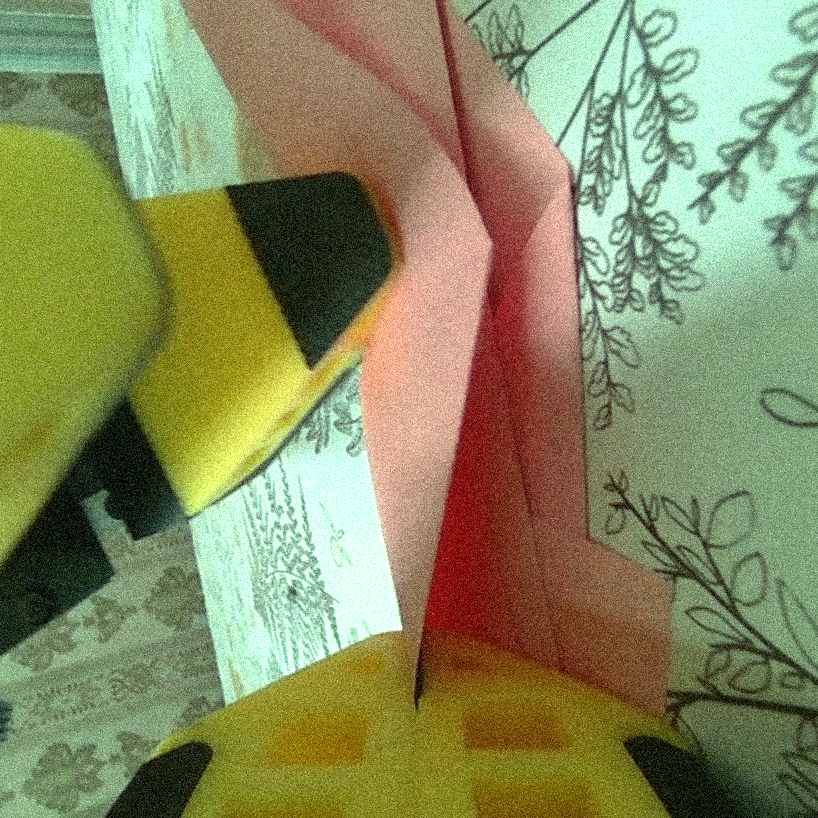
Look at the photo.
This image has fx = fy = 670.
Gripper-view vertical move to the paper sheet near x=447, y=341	up
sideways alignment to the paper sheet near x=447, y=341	right by 0.3 cm
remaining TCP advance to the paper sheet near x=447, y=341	0.6 cm
